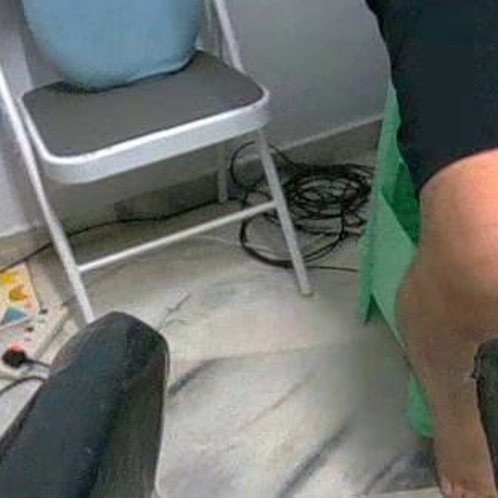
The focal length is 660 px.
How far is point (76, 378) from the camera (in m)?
0.076
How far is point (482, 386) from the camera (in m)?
0.102
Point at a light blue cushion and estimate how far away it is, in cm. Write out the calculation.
Location: (113, 7)
Opposite edges: (26, 16), (201, 16)
Apparent size = 201 - 26 = 175 px
Real size ≈ 28.0 cm
Depth = focal length * real size / apparent size = 660 * 28.0 / 175 = 105.6 cm
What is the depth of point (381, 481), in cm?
94.9
